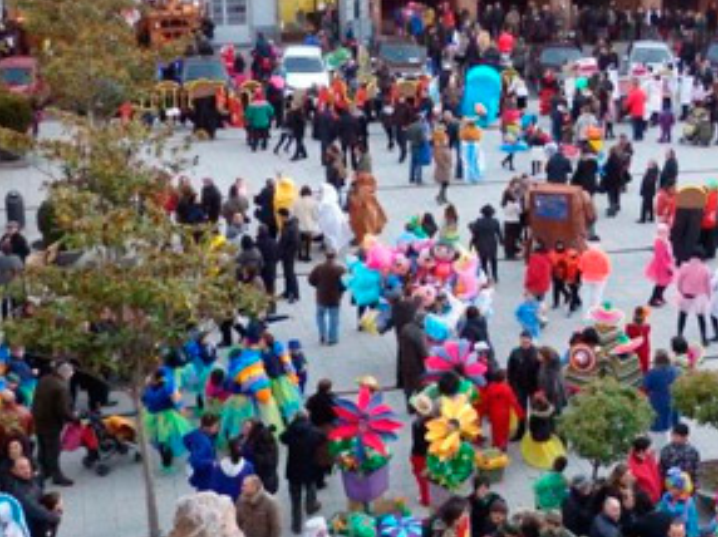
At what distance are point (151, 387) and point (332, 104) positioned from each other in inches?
535

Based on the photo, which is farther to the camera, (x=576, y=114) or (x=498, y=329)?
(x=576, y=114)

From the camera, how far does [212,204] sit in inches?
806

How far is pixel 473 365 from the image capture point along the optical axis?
46.0 ft

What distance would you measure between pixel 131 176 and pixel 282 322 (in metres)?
3.61

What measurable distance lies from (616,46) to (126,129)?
27095mm

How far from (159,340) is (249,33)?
30.6 metres

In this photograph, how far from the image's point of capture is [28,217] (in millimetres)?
23682

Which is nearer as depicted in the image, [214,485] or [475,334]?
[214,485]

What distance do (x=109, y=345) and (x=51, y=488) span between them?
9.17 feet

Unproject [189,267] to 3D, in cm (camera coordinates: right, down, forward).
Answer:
(-143, -1, 1201)

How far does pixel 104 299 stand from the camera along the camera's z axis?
11.7 m

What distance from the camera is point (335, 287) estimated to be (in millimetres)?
17203

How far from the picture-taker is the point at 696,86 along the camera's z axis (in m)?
30.3

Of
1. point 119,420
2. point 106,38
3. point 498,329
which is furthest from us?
point 106,38

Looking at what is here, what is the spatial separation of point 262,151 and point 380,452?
634 inches

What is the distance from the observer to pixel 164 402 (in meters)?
13.9

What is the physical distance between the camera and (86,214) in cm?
1301

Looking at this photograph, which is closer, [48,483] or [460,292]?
[48,483]

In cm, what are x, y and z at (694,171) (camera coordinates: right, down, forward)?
(634, -183, 2581)

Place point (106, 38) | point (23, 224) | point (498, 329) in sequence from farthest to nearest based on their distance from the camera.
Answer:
point (106, 38)
point (23, 224)
point (498, 329)

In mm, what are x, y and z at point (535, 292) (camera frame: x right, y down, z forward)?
(2340, 318, 18272)

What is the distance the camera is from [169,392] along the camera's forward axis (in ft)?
45.4
